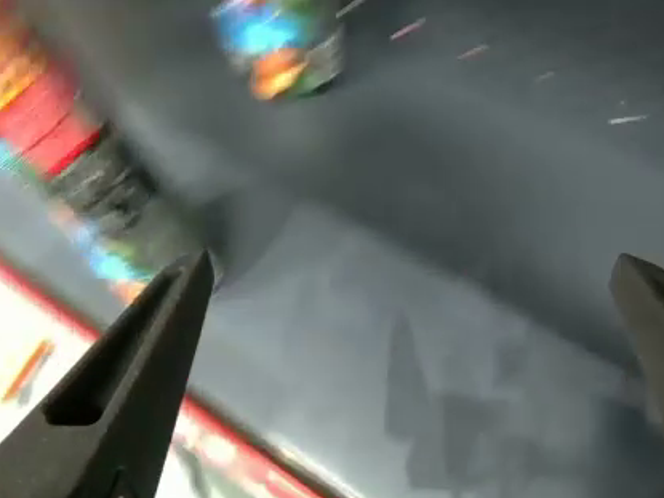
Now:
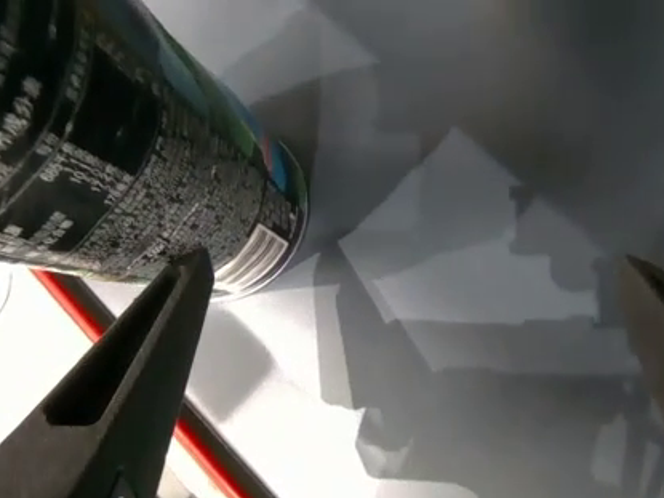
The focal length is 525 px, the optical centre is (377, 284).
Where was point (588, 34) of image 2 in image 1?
[360, 150]
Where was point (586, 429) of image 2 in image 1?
[395, 340]
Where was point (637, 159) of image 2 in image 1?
[396, 203]
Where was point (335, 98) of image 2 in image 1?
[229, 202]
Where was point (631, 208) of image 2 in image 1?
[397, 227]
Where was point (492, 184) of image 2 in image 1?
[322, 229]
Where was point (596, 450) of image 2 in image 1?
[402, 350]
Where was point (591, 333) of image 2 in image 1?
[388, 291]
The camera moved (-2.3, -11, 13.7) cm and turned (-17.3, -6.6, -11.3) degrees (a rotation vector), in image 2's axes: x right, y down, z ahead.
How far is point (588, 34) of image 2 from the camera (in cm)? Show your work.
In image 1: (360, 150)
Lens distortion: small
Without the rotation = (360, 150) rotated by (17.3, 6.6, 11.3) degrees = (470, -34)
Parallax in x = 470 - 588 = -118 px
Pixels from centre = 470 - 377 = 93 px
Depth = (focal length * move right - pixels from centre * move ahead) / parallax = (525 * (-2.3) - 93 * 13.7) / (-118) = (-1207.5 - 1274.1) / (-118) = -2481.6 / (-118) = 21.0 cm
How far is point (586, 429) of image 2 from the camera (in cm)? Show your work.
In image 1: (395, 340)
Lens distortion: small
Without the rotation = (395, 340) rotated by (17.3, 6.6, 11.3) degrees = (461, 189)
Parallax in y = 189 - 429 = -240 px
Pixels from centre = 189 - 284 = -95 px
Depth = (focal length * move down - pixels from centre * move ahead) / parallax = (525 * (-11) - (-95) * 13.7) / (-240) = (-5775 - (-1301.5)) / (-240) = -4473.5 / (-240) = 18.6 cm
